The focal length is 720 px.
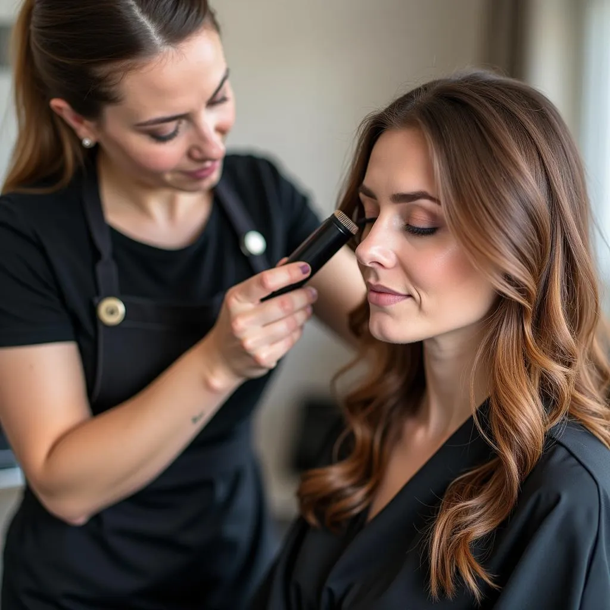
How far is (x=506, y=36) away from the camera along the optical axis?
7.59 ft

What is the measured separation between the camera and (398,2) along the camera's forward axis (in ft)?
8.65

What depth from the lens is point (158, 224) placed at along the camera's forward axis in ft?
3.84

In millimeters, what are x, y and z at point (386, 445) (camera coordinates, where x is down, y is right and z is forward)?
(221, 129, 1130)

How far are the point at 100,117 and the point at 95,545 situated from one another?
659 millimetres

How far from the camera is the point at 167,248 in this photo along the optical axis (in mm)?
1156

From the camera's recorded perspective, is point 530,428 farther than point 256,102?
No

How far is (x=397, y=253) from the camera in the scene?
34.8 inches

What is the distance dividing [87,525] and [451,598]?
0.59 metres

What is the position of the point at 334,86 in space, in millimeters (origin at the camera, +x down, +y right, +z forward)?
(-813, 109, 2674)

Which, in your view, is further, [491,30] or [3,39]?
[491,30]

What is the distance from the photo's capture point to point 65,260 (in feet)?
3.50

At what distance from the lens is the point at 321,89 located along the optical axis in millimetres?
2668

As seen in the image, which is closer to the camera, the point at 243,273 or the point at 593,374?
the point at 593,374

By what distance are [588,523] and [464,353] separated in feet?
0.91

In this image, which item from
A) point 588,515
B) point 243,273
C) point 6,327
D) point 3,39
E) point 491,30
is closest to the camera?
point 588,515

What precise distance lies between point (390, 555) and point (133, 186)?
0.67m

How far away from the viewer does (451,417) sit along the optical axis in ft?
3.36

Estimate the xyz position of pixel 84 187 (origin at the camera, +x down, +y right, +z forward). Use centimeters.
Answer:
(-18, -35, 113)

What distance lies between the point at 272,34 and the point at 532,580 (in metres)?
2.24

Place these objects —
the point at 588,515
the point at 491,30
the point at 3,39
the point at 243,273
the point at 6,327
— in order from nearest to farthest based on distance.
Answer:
1. the point at 588,515
2. the point at 6,327
3. the point at 243,273
4. the point at 3,39
5. the point at 491,30

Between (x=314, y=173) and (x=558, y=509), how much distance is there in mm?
2135

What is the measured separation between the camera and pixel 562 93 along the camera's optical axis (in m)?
2.19
